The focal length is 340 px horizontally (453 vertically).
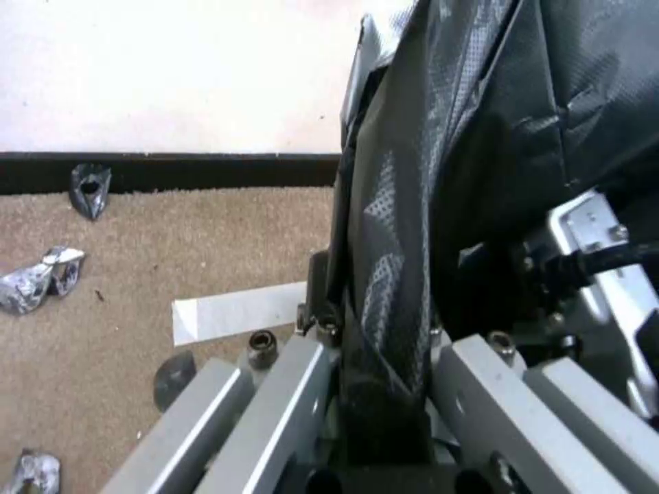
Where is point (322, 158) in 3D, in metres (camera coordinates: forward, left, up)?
(0.596, 0.011, 0.123)

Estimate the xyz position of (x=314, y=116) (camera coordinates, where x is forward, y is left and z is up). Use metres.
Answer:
(0.542, 0.024, 0.162)

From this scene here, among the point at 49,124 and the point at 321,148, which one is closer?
the point at 49,124

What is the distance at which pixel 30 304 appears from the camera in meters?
0.411

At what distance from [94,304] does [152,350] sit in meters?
0.091

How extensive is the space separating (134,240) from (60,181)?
0.403ft

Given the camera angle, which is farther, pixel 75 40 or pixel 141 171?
pixel 141 171

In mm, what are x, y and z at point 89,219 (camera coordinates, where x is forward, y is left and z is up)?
(488, 352, 34)

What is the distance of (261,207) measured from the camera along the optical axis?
58.5cm

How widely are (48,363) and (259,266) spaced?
0.896 ft

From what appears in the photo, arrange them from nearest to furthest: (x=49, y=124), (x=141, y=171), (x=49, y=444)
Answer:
(x=49, y=444)
(x=49, y=124)
(x=141, y=171)

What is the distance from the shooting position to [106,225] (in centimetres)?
49.3

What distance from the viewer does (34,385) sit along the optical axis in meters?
0.376

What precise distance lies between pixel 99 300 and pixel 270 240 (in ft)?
0.807

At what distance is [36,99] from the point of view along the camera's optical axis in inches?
16.21

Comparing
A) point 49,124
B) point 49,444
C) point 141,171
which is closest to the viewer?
point 49,444

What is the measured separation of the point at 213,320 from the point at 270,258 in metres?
0.119

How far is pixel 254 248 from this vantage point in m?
0.543

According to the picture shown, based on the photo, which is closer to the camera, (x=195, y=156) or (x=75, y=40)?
(x=75, y=40)

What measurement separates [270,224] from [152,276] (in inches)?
7.52

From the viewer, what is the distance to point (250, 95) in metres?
0.491

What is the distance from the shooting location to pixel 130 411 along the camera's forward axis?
39.0 cm

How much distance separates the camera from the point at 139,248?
490mm
